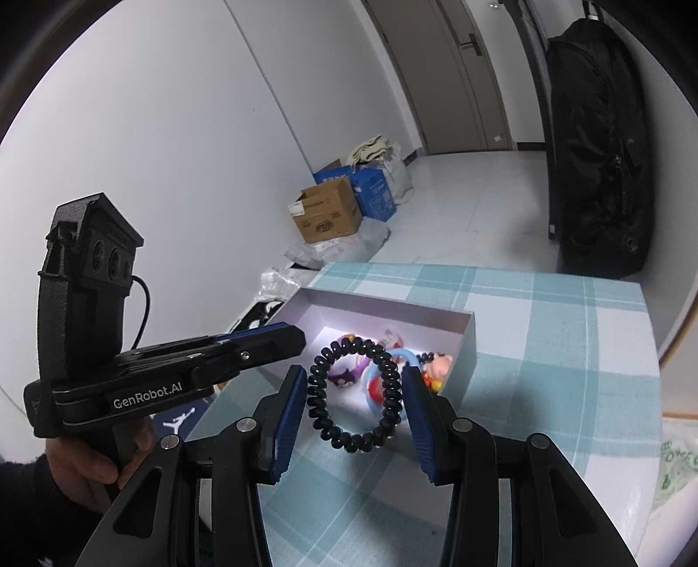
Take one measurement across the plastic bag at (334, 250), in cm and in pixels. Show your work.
Physical size ≈ 45.3 cm
Edges: (299, 264), (389, 230)
Apparent size = √((389 - 299)² + (264 - 230)²) = 96 px
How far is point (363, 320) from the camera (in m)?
0.258
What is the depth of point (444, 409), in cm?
8.5
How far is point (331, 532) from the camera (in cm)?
14.2
